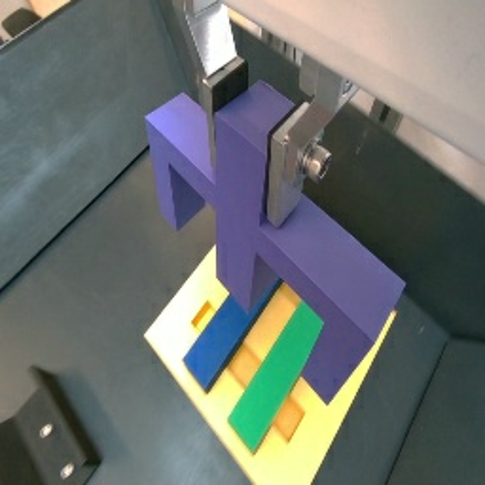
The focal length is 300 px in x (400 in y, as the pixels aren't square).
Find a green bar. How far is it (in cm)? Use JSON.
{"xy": [251, 417], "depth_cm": 31.3}
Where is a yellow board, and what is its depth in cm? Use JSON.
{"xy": [298, 440], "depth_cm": 32.8}
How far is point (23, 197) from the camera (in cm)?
46.1
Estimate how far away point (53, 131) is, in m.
0.48
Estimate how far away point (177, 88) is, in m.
0.57
